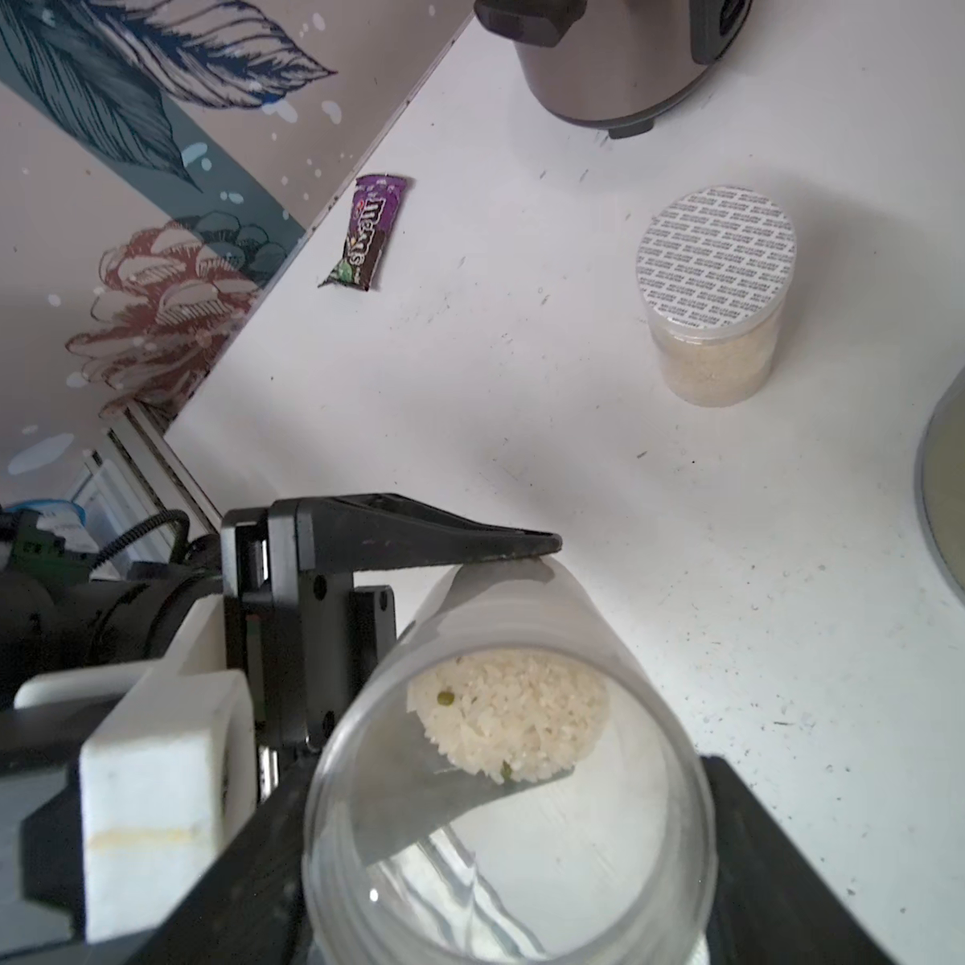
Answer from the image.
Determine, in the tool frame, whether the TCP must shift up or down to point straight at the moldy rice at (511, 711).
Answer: Down.
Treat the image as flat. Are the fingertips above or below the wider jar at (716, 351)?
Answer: Below.
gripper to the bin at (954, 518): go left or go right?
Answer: Right.
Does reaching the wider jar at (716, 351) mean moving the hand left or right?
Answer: Right.
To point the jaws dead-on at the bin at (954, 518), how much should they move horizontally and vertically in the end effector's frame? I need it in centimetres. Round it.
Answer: Right by 24 centimetres / down by 6 centimetres.
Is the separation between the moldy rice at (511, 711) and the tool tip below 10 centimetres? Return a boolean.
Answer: True
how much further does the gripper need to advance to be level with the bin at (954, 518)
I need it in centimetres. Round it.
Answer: 19 centimetres.
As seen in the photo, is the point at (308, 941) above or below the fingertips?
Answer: Below.
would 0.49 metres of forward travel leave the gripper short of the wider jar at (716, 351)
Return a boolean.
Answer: False
